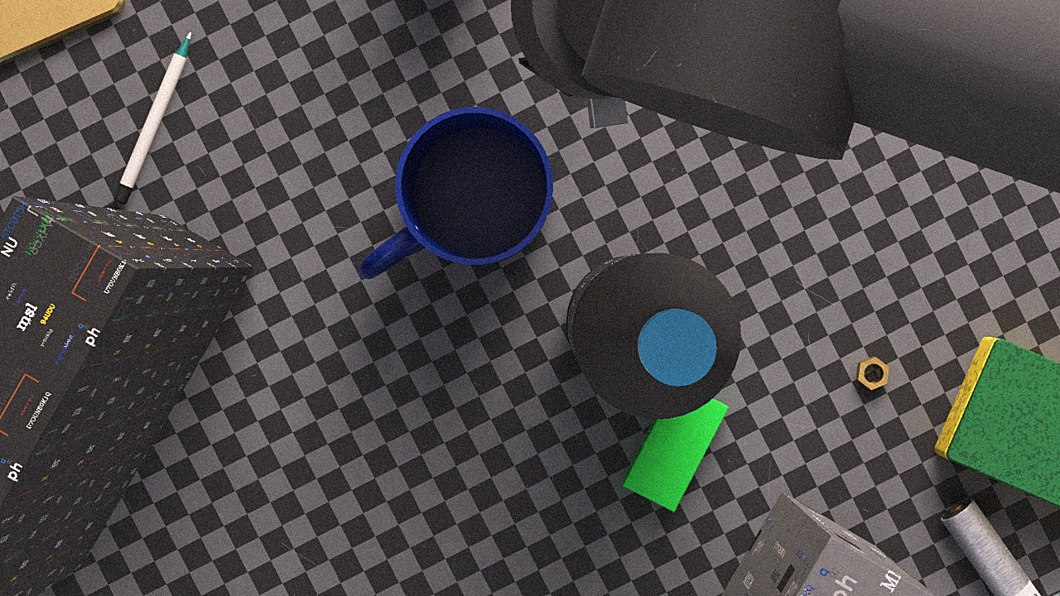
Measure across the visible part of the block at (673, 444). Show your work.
Physical size ≈ 3.3 cm
Opposite edges: (648, 431), (701, 459)
Size in the image = √((701 − 648)² + (459 − 431)²) = 60 px
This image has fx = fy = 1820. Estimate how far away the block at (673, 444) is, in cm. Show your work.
Depth = focal length × physical size / size in the image = 1820 × 3.3 / 60 = 100.1 cm
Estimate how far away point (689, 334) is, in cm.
71.2
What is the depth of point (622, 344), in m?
0.782
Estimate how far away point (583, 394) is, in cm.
101.3
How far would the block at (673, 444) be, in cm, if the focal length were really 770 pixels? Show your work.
Depth = focal length × physical size / size in the image = 770 × 3.3 / 60 = 42.4 cm
